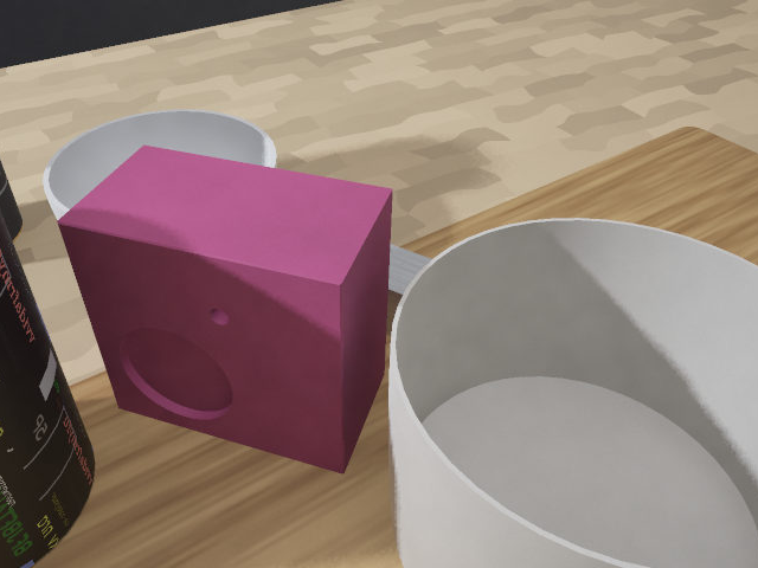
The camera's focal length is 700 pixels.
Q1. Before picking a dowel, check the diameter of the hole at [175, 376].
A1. about 4.2cm

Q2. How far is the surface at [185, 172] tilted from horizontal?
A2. about 0°

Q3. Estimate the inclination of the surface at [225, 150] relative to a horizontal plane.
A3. about 74°

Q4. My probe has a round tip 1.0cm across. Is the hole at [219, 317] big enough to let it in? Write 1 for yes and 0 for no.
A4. 0

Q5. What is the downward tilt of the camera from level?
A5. about 40°

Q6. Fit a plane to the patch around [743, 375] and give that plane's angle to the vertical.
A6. about 2°

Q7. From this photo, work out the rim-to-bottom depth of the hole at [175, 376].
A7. about 0.4cm

